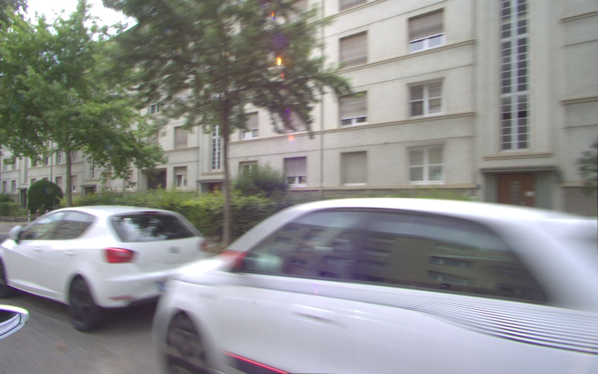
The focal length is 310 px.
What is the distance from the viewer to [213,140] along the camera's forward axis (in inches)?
872

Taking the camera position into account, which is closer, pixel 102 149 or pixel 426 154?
pixel 426 154

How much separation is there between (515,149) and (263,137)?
13.0 m

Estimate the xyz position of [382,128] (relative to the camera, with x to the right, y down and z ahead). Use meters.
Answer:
(4.11, -3.05, 15.12)

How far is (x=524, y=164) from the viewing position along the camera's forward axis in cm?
1218

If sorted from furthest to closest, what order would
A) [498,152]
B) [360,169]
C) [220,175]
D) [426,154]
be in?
[220,175], [360,169], [426,154], [498,152]

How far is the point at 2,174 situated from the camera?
1764 inches

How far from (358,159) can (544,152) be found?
25.0 feet

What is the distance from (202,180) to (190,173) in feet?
6.03

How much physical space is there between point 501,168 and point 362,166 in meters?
6.02

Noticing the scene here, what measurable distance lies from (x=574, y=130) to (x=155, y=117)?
1464cm

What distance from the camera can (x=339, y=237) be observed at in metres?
3.19

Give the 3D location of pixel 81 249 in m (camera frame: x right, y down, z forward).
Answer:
(-2.67, 0.67, 3.74)

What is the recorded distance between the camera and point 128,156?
15877 mm

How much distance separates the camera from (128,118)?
15.7 m

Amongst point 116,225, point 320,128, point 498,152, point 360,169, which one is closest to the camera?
point 116,225

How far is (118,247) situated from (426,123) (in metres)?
13.6

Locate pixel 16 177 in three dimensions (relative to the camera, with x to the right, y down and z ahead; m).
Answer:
(-38.66, -1.95, 41.73)

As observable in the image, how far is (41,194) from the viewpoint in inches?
902

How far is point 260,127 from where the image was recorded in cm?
1923

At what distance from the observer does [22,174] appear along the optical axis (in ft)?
134

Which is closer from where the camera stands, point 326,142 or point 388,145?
point 388,145

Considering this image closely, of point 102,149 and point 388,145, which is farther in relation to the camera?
point 102,149
